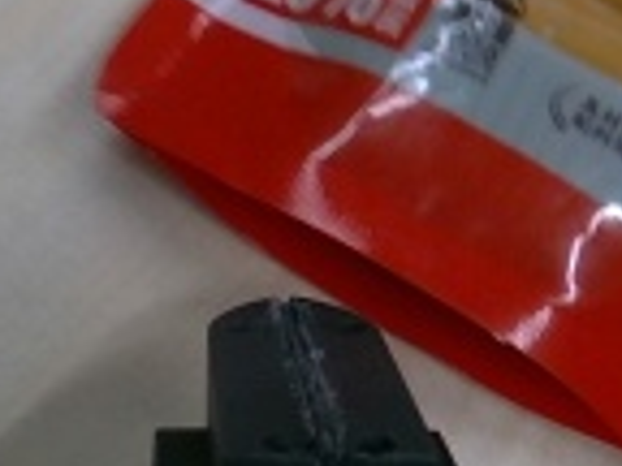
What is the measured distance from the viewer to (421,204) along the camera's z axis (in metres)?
0.124

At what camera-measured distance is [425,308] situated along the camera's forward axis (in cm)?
12.6

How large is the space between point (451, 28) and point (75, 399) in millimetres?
70

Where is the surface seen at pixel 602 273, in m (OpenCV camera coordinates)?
(0.037, 0.006, 0.127)

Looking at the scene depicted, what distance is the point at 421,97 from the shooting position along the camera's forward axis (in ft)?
0.418

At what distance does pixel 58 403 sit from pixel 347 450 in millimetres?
56

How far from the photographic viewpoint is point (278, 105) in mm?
126

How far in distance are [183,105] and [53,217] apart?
23 mm

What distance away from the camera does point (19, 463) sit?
11.2 centimetres

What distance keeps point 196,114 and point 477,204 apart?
38 mm

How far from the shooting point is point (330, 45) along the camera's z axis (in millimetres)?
129

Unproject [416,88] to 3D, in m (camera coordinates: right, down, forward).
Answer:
(0.013, -0.019, 0.128)

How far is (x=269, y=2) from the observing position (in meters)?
0.131

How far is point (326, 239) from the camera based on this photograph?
0.412ft

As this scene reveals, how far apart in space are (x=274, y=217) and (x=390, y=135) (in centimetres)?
1.8

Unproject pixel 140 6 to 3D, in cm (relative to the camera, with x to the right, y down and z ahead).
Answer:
(-2.4, -3.1, 13.1)

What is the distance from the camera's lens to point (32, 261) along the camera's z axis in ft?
0.392
